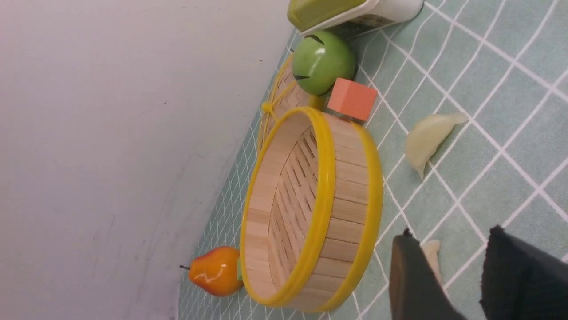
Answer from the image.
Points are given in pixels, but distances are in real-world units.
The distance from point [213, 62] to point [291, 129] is 13.7 inches.
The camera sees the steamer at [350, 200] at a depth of 14.5 inches.
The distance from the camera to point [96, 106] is 30.8 inches.
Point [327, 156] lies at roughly 14.6 inches from the camera.
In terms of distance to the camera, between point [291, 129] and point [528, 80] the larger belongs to point [291, 129].
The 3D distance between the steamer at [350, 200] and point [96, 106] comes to 24.3 inches.
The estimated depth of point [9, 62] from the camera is 27.8 inches.
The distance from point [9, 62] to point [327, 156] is 25.6 inches.
